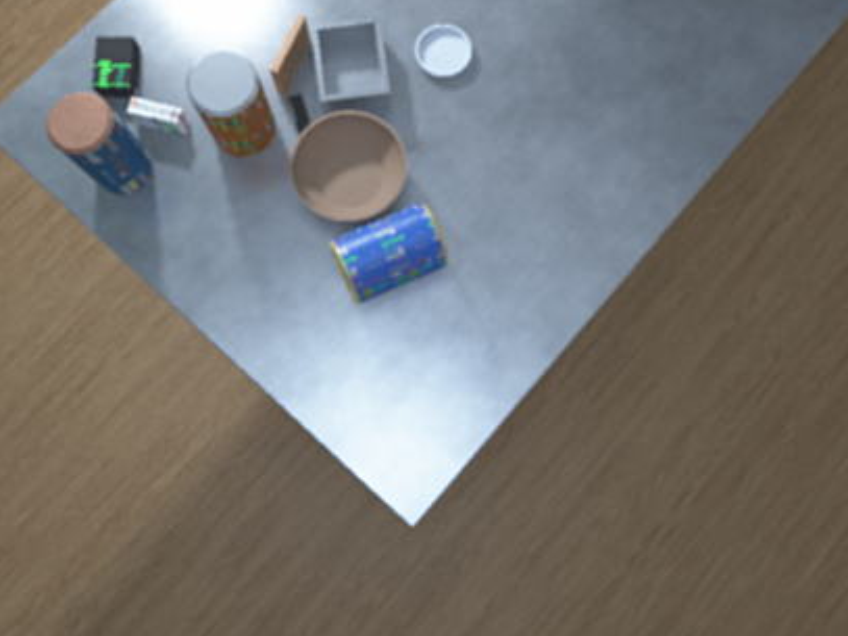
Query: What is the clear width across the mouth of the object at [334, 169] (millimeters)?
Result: 122
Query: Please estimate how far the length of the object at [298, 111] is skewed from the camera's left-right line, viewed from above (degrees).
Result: 72
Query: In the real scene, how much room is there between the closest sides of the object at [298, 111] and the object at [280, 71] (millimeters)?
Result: 8
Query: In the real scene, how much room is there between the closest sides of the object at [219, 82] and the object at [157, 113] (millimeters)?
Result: 28
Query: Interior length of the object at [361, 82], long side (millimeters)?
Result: 83
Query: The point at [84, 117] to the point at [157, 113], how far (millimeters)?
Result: 109
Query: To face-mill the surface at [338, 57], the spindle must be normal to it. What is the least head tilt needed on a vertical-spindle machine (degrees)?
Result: 0
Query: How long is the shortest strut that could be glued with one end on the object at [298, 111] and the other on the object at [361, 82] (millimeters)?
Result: 17
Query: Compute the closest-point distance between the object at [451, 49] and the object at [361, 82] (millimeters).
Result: 38
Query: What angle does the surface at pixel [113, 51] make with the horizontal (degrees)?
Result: 0
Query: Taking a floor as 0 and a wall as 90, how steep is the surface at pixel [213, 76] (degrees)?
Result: 0
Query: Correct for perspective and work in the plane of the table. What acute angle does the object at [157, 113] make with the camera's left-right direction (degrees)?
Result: 14
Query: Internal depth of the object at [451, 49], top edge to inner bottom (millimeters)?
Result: 9
